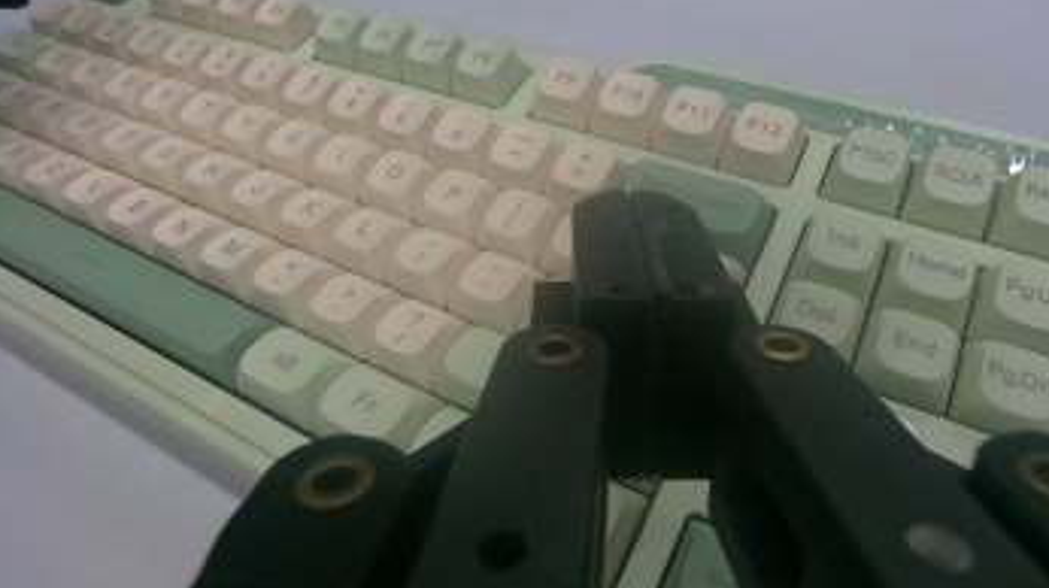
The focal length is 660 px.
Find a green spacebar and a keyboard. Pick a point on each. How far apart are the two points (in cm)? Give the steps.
Green spacebar: at (174, 313), depth ≈ 15.7 cm
Keyboard: at (268, 177), depth ≈ 18.0 cm
Gap in the image plane ≈ 3.7 cm
Depth gap = 18.0 - 15.7 = 2.3 cm
Straight-line distance = sqrt(gap in the image plane^2 + depth gap^2) = sqrt(3.7^2 + 2.3^2) = 4.4 cm
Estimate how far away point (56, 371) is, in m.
0.18
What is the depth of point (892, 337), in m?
0.13
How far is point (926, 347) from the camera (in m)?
0.13
